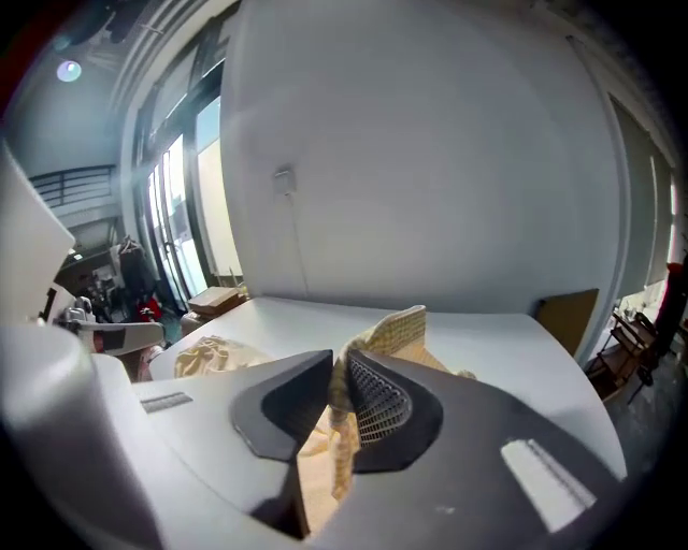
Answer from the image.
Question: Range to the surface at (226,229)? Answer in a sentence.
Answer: Its depth is about 1.148 m.

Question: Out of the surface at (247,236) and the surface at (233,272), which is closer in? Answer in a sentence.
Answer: Pretty sure it's the surface at (247,236).

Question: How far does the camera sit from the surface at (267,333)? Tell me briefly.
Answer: Estimated at 0.500 m.

